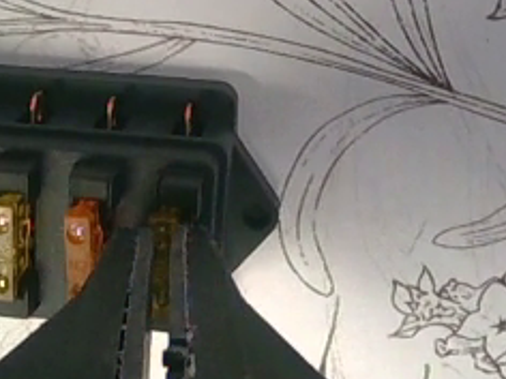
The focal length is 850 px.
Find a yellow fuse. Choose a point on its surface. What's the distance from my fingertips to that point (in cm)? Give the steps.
Where the fingertips would meet: at (137, 248), depth: about 14.9 cm
Yellow fuse: at (7, 210), depth: about 15.2 cm
Ahead = object depth - fingertip depth = 15.2 - 14.9 = 0.3 cm
Right of the fingertips: about -2.4 cm
Down from the fingertips: about -0.6 cm
Total distance = sqrt(ahead^2 + right^2 + down^2) = sqrt(0.3^2 + (-2.4)^2 + (-0.6)^2) = 2.5 cm
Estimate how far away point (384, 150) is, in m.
0.17
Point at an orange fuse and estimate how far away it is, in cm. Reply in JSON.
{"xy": [84, 236], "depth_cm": 15.0}
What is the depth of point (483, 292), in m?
0.18
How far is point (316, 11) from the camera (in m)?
0.17
